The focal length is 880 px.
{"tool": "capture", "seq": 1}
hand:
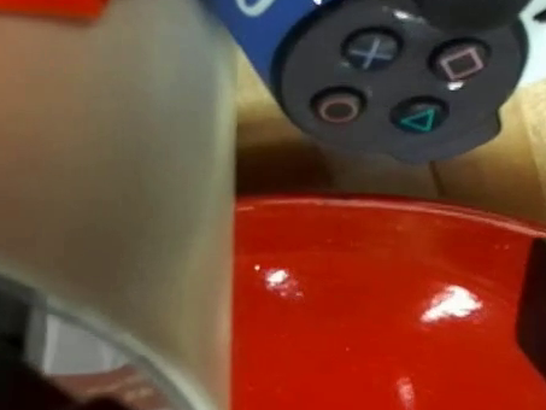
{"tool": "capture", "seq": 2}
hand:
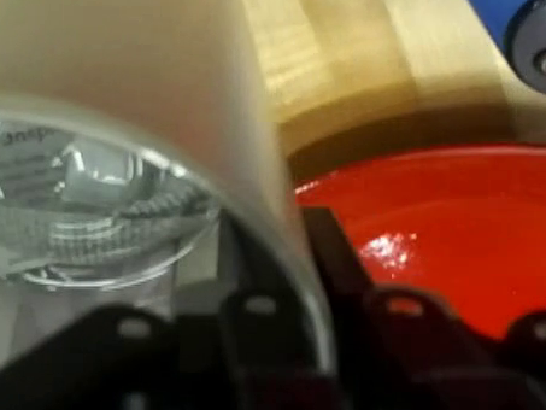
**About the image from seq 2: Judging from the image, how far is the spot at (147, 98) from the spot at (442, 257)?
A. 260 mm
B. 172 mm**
A

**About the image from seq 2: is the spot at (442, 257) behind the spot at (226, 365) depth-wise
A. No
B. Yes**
B

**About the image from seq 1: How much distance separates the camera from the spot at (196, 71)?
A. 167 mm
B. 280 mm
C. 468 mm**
A

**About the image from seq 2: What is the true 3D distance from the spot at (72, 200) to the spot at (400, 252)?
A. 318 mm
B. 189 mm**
B

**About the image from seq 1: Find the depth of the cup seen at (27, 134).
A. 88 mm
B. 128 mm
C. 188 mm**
B

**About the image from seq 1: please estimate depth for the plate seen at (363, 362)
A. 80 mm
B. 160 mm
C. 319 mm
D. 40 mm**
C

